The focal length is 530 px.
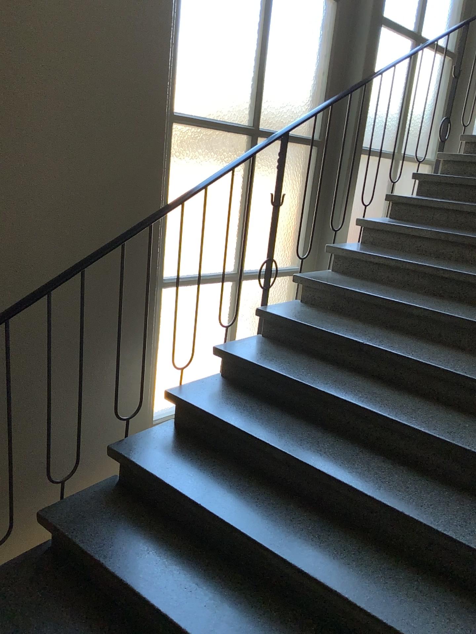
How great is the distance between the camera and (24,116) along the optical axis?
1.98m

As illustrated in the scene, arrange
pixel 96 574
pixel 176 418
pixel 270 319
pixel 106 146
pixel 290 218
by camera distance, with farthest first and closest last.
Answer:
pixel 290 218
pixel 270 319
pixel 176 418
pixel 106 146
pixel 96 574

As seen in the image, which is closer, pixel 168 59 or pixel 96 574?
pixel 96 574

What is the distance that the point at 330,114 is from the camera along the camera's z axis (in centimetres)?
299

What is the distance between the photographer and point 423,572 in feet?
5.51

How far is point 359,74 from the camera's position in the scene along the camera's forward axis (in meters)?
3.45

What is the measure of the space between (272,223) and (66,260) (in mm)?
1049

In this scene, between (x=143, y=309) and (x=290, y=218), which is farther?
(x=290, y=218)

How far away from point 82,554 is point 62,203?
53.1 inches

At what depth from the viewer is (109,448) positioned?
7.50 ft

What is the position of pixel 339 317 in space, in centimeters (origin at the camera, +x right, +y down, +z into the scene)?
(55, 4, 282)

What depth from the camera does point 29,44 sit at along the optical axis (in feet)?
6.33

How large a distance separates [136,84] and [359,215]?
174 centimetres

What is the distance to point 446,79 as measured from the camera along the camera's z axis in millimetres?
3893

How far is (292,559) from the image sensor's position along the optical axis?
1.69m

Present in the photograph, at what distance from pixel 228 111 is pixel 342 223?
122cm

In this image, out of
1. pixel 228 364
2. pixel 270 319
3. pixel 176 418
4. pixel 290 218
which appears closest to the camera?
pixel 176 418

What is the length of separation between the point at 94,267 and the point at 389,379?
1.42m

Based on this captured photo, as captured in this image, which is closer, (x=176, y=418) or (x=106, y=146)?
(x=106, y=146)

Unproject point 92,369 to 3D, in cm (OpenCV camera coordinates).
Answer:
(-69, 28, 248)

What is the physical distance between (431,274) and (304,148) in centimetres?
99

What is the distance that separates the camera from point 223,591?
5.62 ft

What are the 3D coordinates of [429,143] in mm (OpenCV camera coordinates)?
(1463, -1271, 4020)
